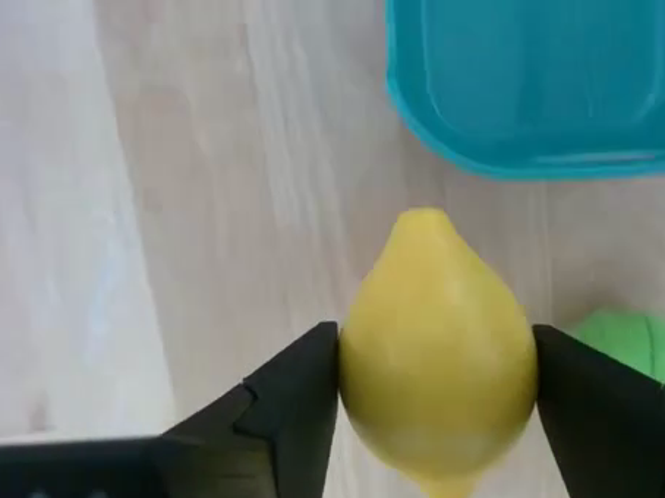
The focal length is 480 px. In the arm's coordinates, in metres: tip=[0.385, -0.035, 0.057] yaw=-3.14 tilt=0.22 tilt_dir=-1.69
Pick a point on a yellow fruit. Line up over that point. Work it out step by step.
Yellow fruit: at (437, 352)
Spot straight below the gripper: (444, 350)
Gap right in the image ≈ -0.004 m
Gap up in the image ≈ 0.005 m
Image right, in the arm's axes = (cos(yaw), sin(yaw)) = (cos(-3.14), sin(-3.14)) = (-1.000, -0.002)
Image up, in the arm's axes = (-sin(yaw), cos(yaw)) = (0.002, -1.000)
Move = gap right × image right + gap up × image up = -0.004 × (-1.000, -0.002) + 0.005 × (0.002, -1.000) = (0.004, -0.005) m
Goal = tip + move = (0.385, -0.035) + (0.004, -0.005) = (0.389, -0.040) m
Length of the move = √(0.004² + (-0.005)²) = 0.006 m
Already lined up (within 0.02 m)? 0.006 < 0.02, so yes
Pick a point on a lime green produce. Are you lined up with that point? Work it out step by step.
Lime green produce: at (642, 339)
Spot straight below the gripper: (444, 350)
Gap right in the image ≈ 0.062 m
Gap up in the image ≈ -0.006 m, ignoring height (the point only appears above the landing spot because of the viewpoint)
Image right, in the arm's axes = (cos(yaw), sin(yaw)) = (cos(-3.14), sin(-3.14)) = (-1.000, -0.002)
Image up, in the arm's axes = (-sin(yaw), cos(yaw)) = (0.002, -1.000)
Move = gap right × image right + gap up × image up = 0.062 × (-1.000, -0.002) + (-0.006) × (0.002, -1.000) = (-0.062, 0.006) m
Goal = tip + move = (0.385, -0.035) + (-0.062, 0.006) = (0.323, -0.029) m
Length of the move = √((-0.062)² + 0.006²) = 0.062 m
Lined up (within 0.02 m)? 0.062 ≥ 0.02, so no
